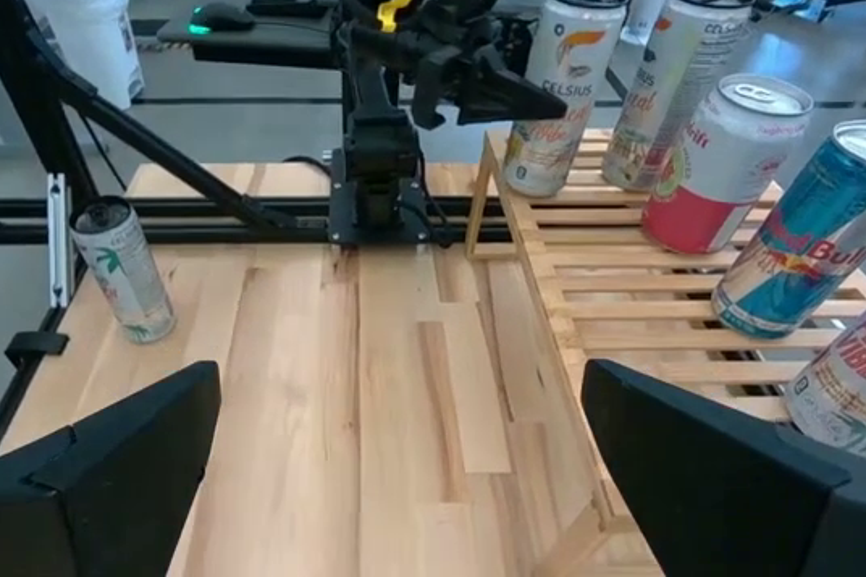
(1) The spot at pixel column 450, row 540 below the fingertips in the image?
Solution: yes
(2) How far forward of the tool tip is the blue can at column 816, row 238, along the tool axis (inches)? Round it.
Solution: ~7 inches
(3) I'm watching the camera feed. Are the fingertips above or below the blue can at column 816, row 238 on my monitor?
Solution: below
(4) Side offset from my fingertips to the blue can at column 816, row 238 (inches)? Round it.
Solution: right: 10 inches
